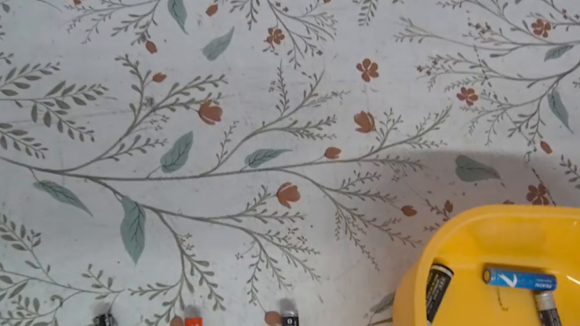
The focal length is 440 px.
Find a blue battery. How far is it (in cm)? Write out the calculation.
Position in the image: (501, 276)
Edges: (482, 274), (556, 283)
Apparent span = sqrt((556 - 482)^2 + (283 - 274)^2) = 75 px
True span: about 4.6 cm
Depth = focal length * true span / apparent span = 440 * 4.6 / 75 = 27.0 cm
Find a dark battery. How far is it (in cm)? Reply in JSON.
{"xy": [105, 325], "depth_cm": 24.2}
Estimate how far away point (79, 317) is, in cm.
25.1
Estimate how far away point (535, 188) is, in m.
0.29
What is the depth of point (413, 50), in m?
0.32
